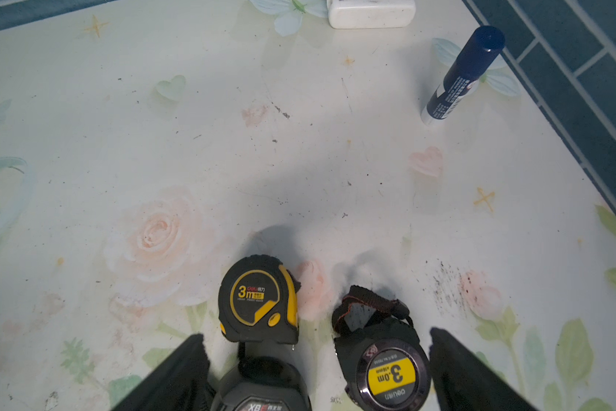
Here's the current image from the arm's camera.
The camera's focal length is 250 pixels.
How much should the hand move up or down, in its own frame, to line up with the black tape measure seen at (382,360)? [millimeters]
down 82 mm

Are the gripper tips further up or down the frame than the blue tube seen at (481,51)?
down

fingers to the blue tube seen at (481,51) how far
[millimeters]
around 235 mm

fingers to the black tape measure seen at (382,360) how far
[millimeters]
around 107 mm

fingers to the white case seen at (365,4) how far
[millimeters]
around 345 mm

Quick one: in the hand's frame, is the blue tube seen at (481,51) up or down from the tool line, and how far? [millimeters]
up 99 mm

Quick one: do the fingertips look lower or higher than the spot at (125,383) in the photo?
higher

